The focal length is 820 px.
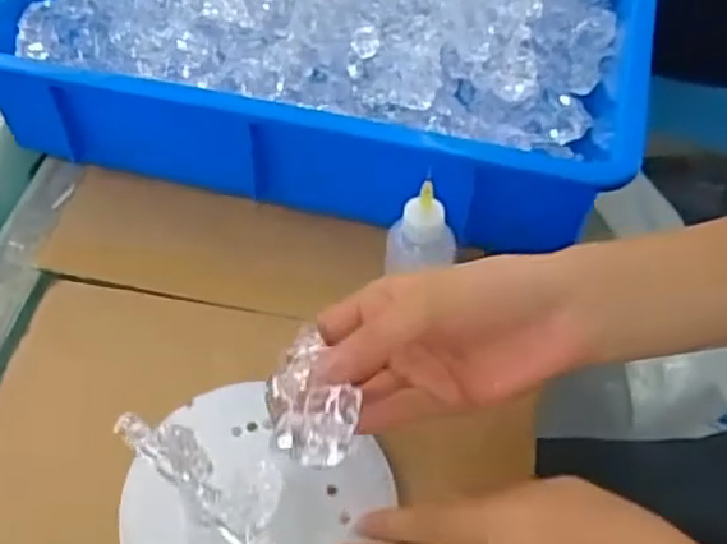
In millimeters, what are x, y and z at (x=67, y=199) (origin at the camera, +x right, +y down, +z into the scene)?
(-197, -48, 527)

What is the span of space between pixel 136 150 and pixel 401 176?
177 millimetres

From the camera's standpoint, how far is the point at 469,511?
0.356 metres

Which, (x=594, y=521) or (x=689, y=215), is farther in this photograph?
(x=689, y=215)

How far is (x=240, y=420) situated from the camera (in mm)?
425

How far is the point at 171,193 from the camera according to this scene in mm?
530

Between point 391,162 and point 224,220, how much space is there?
124mm

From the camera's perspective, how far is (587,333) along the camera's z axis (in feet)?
1.162

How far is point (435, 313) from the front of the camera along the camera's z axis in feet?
1.131

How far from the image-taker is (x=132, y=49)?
503mm

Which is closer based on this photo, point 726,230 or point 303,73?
point 726,230

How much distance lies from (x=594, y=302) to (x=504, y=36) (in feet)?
0.711

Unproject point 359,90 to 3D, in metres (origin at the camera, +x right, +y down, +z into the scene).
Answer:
(-0.003, -0.113, 0.507)

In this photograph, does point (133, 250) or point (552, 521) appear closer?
point (552, 521)

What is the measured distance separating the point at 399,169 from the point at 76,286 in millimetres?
202

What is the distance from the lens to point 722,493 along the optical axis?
0.502m

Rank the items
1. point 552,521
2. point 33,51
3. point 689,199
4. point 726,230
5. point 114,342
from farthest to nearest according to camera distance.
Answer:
point 689,199, point 33,51, point 114,342, point 726,230, point 552,521

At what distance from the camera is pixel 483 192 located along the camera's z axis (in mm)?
450

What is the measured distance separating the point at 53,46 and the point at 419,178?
26.9 cm

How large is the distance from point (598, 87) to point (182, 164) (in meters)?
0.277

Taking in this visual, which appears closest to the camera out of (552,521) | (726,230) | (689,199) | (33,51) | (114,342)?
(552,521)

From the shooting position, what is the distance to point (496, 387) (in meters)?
0.358

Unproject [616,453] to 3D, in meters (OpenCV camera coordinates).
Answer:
(0.157, 0.114, 0.547)
